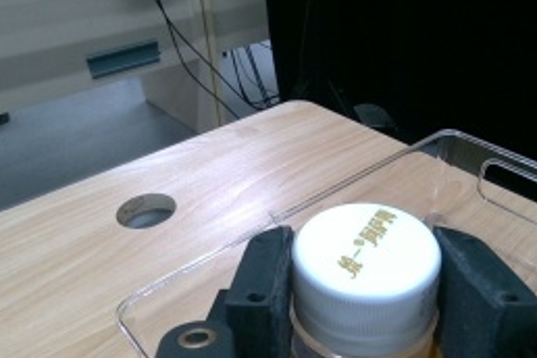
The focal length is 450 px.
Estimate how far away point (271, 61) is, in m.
1.738
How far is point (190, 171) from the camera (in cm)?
43.1
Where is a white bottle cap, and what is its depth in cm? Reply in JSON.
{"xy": [365, 246], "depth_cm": 8.3}
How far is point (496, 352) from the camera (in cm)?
7.1
